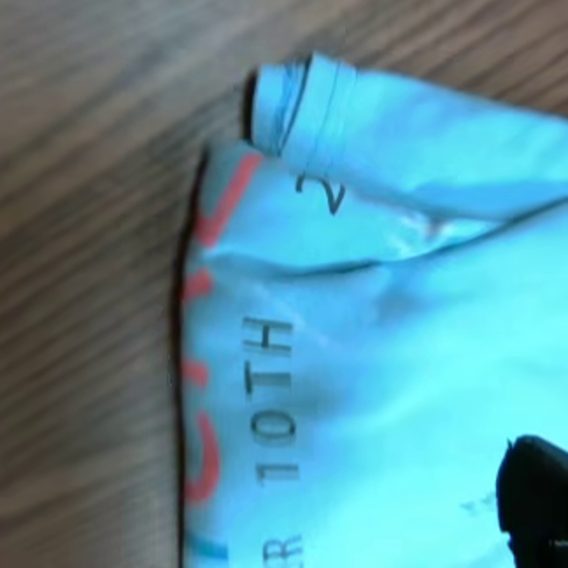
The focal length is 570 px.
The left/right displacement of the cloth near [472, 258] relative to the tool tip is 7.5 centimeters right.
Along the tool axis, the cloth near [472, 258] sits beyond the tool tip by 8.9 centimeters.
